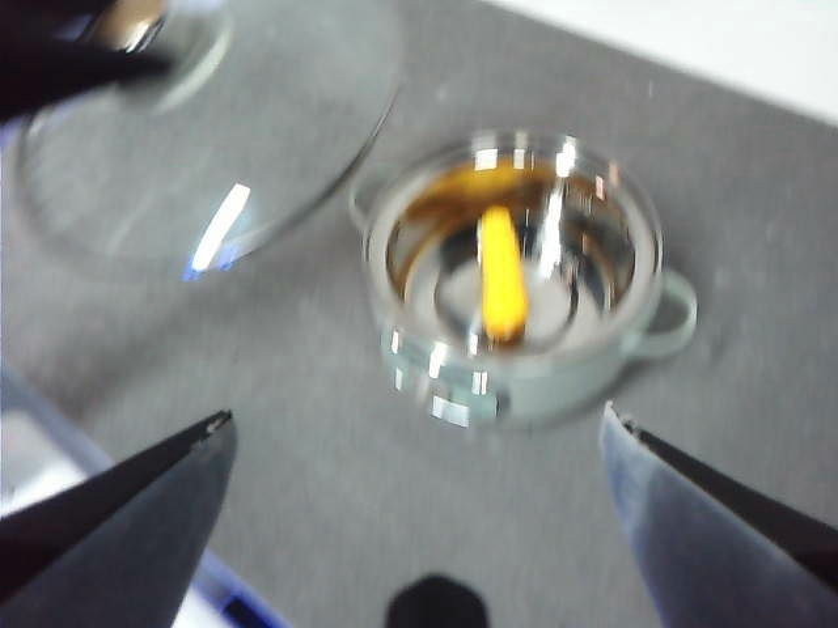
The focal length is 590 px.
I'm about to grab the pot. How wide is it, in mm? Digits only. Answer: 237
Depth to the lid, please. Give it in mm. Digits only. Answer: 759
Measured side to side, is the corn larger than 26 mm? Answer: yes
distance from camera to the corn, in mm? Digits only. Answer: 538
